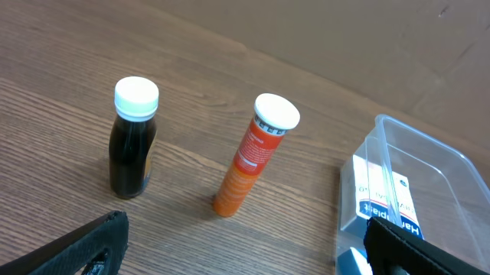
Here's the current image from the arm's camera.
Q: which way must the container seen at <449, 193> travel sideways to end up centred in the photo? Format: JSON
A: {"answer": "left"}
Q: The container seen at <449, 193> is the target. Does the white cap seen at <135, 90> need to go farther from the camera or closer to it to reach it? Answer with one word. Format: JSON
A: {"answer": "farther"}
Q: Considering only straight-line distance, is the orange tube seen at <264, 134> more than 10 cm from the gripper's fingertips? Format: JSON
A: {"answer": false}
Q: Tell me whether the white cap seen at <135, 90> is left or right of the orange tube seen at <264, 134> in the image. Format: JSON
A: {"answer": "left"}
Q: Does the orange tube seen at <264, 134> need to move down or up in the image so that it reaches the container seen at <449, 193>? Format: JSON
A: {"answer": "down"}
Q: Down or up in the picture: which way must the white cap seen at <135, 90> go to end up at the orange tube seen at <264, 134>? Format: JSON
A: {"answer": "down"}
